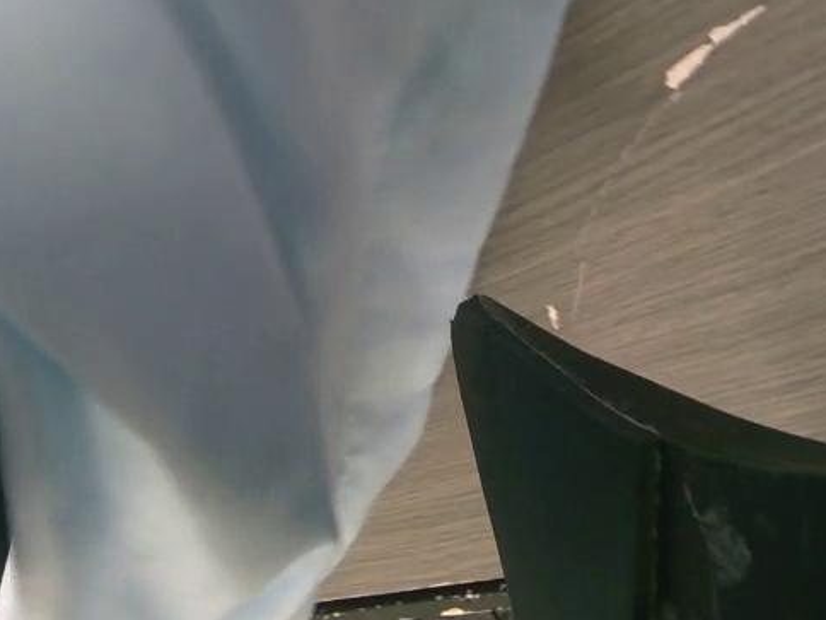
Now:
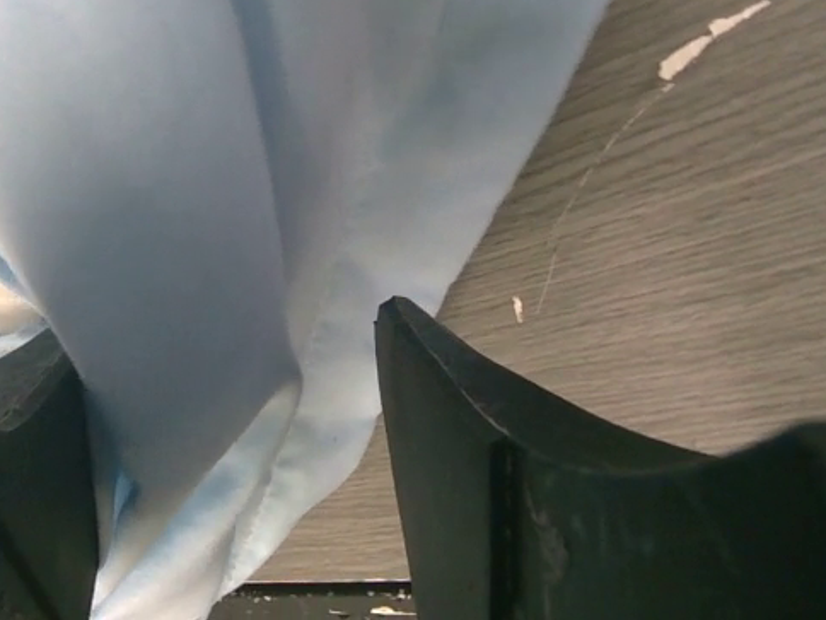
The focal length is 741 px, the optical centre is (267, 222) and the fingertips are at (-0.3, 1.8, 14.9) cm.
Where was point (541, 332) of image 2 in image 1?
[579, 335]
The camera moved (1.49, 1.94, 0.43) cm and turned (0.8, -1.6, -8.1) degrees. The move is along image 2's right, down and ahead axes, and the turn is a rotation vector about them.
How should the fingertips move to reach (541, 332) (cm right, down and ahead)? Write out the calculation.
Match in image 1: (579, 335)
Lens distortion: small
Corrected for the turn = (579, 335) rotated by (-0.8, 1.6, 8.1) degrees = (584, 392)
Parallax in y = 392 - 332 = 60 px
Pixels from centre = 392 - 222 = 170 px
Depth = (focal length × move down - pixels from centre × move ahead) / parallax = (741 × 1.94 - 170 × 0.43) / 60 = (1437.54 - 73.1) / 60 = 1364.44 / 60 = 22.7 cm
Right of the camera = (x - centre x) × depth / focal length = (541 - 267) × 22.7 / 741 = 8.4 cm
Down from the camera = (y - centre y) × depth / focal length = (332 - 222) × 22.7 / 741 = 3.4 cm
From the fingertips = (right, down, depth) - fingertips = (8.4, 3.4, 22.7) - (-0.3, 1.8, 14.9) = (8.7, 1.6, 7.8) cm
Is that point where the fingertips would close? no
